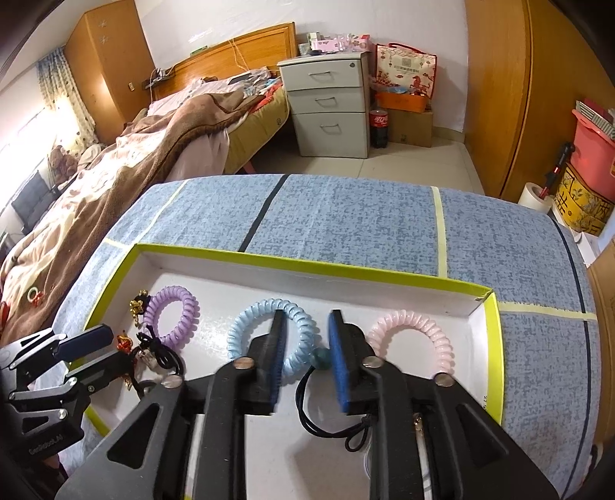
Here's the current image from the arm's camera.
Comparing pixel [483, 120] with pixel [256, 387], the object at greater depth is pixel [483, 120].
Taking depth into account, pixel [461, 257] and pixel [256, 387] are 0.158 metres apart.
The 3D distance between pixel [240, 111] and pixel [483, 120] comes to 1.135 metres.
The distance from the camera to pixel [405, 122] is 1.099 metres.
